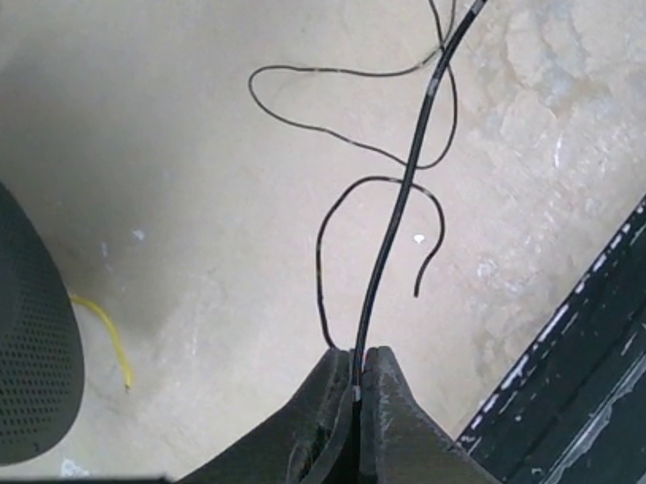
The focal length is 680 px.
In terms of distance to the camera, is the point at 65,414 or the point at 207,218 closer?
the point at 65,414

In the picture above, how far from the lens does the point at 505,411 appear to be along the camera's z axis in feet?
1.375

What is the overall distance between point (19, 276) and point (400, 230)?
0.207 m

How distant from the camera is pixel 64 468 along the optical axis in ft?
1.411

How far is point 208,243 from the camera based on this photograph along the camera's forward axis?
414 mm

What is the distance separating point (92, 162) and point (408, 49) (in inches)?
7.66

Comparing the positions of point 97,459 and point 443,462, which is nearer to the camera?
point 443,462

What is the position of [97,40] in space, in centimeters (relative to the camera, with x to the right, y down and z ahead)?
(-12.6, -11.4, 40.2)

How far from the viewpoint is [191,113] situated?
406 millimetres

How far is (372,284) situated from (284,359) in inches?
2.76

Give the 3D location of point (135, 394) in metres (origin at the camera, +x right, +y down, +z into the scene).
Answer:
(-0.111, 0.091, 0.422)

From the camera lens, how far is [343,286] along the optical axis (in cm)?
41.5

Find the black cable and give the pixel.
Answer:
(421, 127)

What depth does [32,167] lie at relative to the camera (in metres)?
0.411

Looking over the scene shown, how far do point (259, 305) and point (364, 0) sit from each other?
0.190 metres

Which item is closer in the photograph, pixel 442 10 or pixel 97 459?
pixel 442 10

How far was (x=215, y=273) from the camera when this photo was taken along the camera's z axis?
16.36 inches

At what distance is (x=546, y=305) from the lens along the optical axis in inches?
16.31
